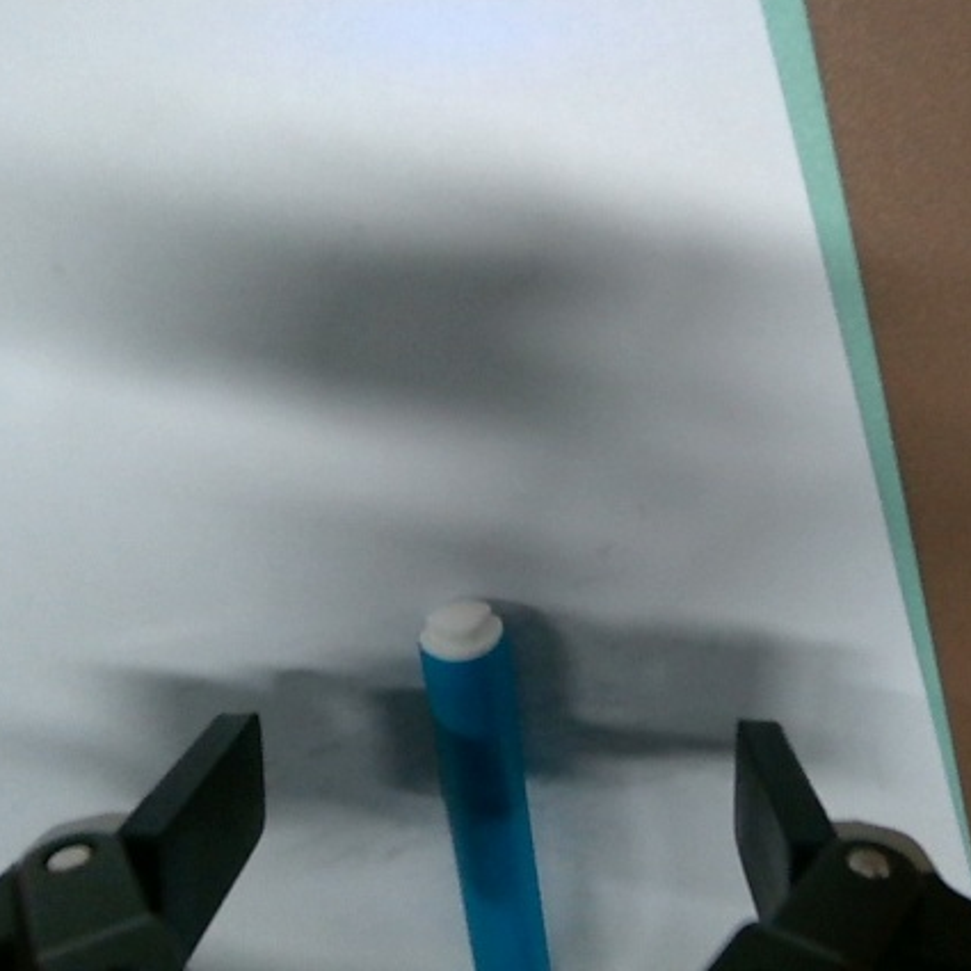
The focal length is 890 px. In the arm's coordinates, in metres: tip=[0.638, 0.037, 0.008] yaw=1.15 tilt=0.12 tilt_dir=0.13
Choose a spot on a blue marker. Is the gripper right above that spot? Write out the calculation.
Blue marker: pixel (480, 791)
Spot straight below the gripper: (507, 748)
Offset right in the image: about -0.005 m
Offset up in the image: about -0.008 m
Image right, in the arm's axes = (cos(yaw), sin(yaw)) = (cos(1.15), sin(1.15)) = (0.408, 0.913)
Image up, in the arm's axes = (-sin(yaw), cos(yaw)) = (-0.913, 0.408)
Move = offset right * image right + offset up * image up = -0.005 * (0.408, 0.913) + (-0.008) * (-0.913, 0.408) = (0.005, -0.008) m
Target = tip + move = (0.638, 0.037) + (0.005, -0.008) = (0.643, 0.029) m
Distance to move = sqrt(0.005^2 + (-0.008)^2) = 0.009 m
Lined up (within 0.02 m)? 0.009 < 0.02, so yes
